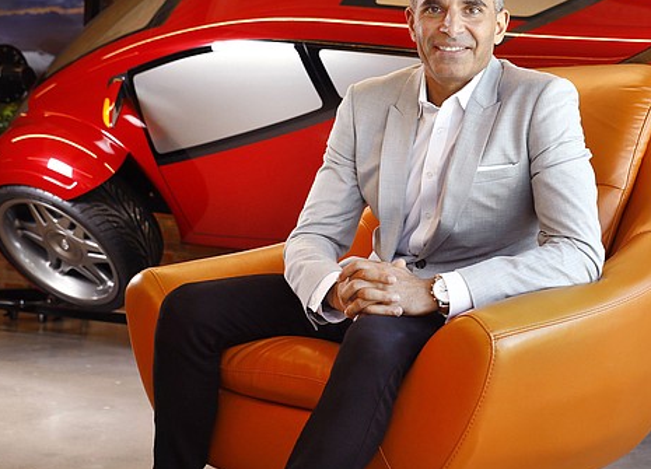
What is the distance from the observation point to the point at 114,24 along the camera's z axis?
422cm

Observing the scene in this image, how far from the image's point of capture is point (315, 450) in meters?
1.69

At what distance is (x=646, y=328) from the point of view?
181cm

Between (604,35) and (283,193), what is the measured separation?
3.74ft

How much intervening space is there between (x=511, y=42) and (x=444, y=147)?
1571 millimetres

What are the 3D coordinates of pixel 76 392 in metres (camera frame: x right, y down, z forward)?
(-0.78, 0.50, 3.77)

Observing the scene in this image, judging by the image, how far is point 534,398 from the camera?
66.0 inches

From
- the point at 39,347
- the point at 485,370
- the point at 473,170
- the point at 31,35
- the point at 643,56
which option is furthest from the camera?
the point at 31,35

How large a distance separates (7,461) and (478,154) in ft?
5.01

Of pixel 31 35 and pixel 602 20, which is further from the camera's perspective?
pixel 31 35

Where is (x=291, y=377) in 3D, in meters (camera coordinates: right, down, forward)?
(-0.05, 0.22, 1.86)

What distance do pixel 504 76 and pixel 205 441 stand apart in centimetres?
78

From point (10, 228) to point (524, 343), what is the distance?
3115mm

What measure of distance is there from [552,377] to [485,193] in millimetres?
358

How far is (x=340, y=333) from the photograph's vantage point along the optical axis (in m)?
2.01

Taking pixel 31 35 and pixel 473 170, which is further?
pixel 31 35

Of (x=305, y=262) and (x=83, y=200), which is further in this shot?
(x=83, y=200)

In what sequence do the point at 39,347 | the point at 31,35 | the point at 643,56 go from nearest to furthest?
the point at 643,56, the point at 39,347, the point at 31,35

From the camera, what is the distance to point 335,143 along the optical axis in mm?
2104

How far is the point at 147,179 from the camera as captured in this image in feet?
13.8

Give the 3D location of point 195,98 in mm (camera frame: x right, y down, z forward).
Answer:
(-425, -445, 3938)

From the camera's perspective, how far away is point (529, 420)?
5.55 feet

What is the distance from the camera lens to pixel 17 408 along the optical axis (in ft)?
11.5
